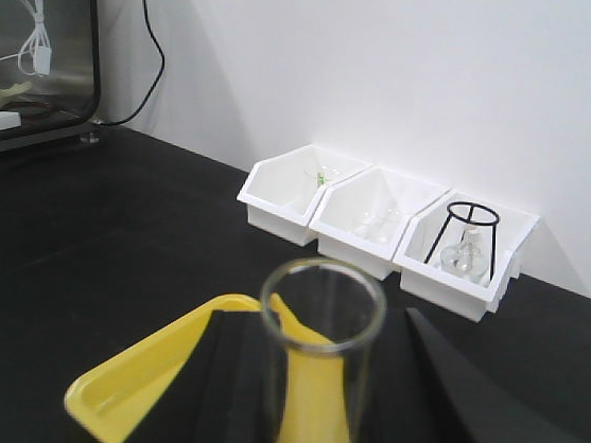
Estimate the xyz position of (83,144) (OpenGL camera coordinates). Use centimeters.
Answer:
(-52.3, 19.1, -131.4)

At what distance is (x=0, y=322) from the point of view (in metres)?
0.695

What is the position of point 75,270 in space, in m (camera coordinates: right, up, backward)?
(-0.334, -0.075, -0.816)

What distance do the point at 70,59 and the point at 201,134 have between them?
0.330 metres

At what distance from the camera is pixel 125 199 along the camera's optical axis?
105.6 cm

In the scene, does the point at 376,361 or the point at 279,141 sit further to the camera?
the point at 279,141

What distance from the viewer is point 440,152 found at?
97.0 cm

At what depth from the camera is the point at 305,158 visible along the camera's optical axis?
109.4cm

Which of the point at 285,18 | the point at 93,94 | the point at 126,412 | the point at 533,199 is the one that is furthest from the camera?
the point at 93,94

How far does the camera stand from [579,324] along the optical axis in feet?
2.683

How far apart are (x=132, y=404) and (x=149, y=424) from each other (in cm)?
56.1

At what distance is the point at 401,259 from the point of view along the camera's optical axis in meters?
0.815

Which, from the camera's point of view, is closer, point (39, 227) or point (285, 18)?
point (39, 227)

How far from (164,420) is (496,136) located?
91.8cm

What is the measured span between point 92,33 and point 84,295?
71.0cm

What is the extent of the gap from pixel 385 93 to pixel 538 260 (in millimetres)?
414

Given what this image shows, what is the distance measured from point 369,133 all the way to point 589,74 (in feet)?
1.297

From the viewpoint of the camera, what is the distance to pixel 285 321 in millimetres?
92

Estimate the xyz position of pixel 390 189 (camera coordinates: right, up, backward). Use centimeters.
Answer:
(19.1, 6.5, -104.2)

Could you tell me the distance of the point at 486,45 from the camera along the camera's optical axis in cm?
86.8

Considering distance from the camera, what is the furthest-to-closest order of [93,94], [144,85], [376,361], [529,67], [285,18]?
[144,85], [93,94], [285,18], [529,67], [376,361]

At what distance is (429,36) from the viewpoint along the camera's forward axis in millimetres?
918

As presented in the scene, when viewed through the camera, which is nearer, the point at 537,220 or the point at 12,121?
the point at 537,220
